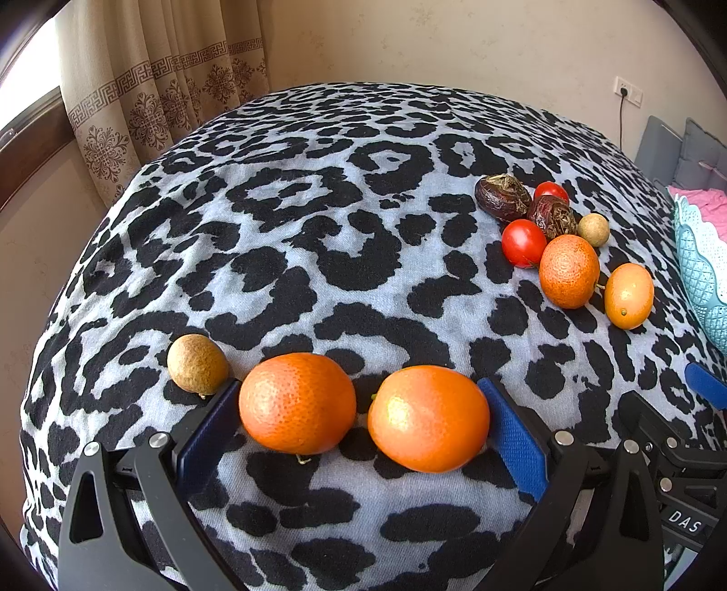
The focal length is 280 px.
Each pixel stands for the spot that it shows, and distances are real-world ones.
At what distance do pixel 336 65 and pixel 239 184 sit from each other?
1.087 m

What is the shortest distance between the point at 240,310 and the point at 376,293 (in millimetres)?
69

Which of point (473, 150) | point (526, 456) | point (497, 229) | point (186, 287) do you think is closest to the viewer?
point (526, 456)

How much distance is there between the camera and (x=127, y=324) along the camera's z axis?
0.409 ft

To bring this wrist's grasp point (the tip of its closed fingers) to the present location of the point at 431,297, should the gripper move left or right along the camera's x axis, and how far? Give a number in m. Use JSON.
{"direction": "right", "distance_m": 0.035}

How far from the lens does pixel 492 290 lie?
0.446ft

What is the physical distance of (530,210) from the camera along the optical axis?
147 mm

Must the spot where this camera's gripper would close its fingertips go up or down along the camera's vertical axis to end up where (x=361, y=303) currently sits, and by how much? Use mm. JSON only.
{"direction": "up", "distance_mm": 33}

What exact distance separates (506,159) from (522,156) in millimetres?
27

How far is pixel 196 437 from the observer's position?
0.066 metres

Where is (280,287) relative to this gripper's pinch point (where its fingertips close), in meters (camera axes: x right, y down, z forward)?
(-0.041, -0.041, 0.009)

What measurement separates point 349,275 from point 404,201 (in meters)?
0.072

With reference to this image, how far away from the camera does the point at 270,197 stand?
0.183 metres

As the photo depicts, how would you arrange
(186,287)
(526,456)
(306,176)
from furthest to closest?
(306,176)
(186,287)
(526,456)

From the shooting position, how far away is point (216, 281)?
0.470ft

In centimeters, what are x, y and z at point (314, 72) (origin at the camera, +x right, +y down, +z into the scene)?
(-19.2, -95.6, 87.3)

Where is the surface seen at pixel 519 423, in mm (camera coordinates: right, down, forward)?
(50, 38, 71)

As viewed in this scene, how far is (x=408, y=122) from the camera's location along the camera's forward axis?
248 millimetres

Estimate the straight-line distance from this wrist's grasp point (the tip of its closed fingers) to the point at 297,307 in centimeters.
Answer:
4.3

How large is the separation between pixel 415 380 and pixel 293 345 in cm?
5.9

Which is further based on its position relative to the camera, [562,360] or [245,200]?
[245,200]

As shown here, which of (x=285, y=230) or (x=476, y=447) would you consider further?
(x=285, y=230)

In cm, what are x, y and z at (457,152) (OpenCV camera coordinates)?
(8.7, -13.1, 21.4)

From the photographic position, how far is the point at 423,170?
19.9 centimetres

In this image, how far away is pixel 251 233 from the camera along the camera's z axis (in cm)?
16.3

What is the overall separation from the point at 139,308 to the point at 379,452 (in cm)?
15.5

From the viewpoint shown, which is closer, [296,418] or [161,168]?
[296,418]
